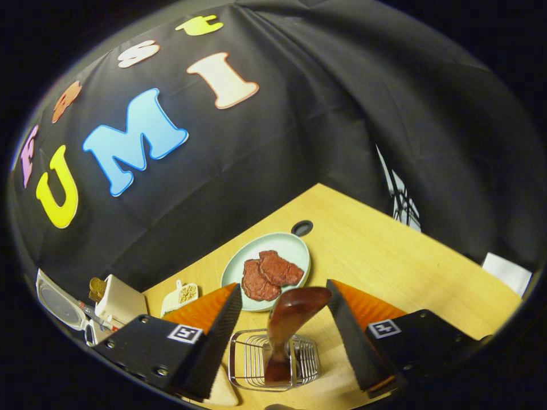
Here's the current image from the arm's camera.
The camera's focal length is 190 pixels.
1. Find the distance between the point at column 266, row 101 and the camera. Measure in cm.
54.1
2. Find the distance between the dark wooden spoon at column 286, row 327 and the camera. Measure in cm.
8.8
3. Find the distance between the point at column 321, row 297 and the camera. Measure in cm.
8.0
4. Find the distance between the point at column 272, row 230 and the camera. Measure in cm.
47.6
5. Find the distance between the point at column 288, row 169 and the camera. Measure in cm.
63.2
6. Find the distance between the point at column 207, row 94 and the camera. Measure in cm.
49.2
